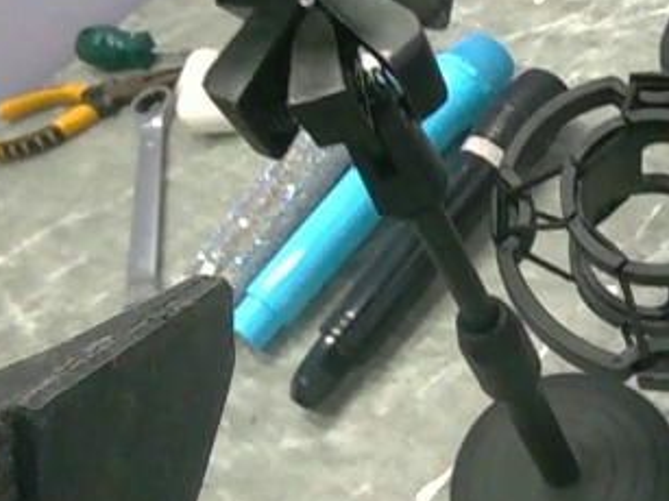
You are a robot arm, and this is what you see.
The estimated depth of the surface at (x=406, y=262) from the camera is 52.1 centimeters.
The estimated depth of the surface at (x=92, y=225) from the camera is 67.8 centimeters.
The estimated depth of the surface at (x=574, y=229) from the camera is 24.2 centimeters.
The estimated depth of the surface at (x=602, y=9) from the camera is 61.9 centimeters.
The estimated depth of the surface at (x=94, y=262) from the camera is 65.5 centimeters.
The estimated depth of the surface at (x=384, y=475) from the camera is 47.8 centimeters.
